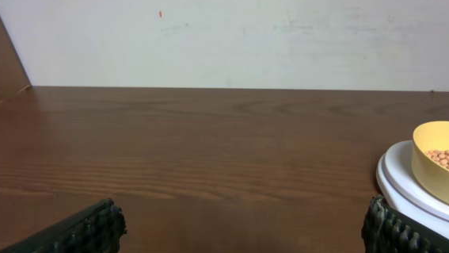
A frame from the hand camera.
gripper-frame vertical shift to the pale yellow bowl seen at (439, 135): down by 7.7 centimeters
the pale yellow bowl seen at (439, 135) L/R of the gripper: right
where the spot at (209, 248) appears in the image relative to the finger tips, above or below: below
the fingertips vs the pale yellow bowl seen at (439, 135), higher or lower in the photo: lower
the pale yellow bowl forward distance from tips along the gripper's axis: 21.0 centimeters
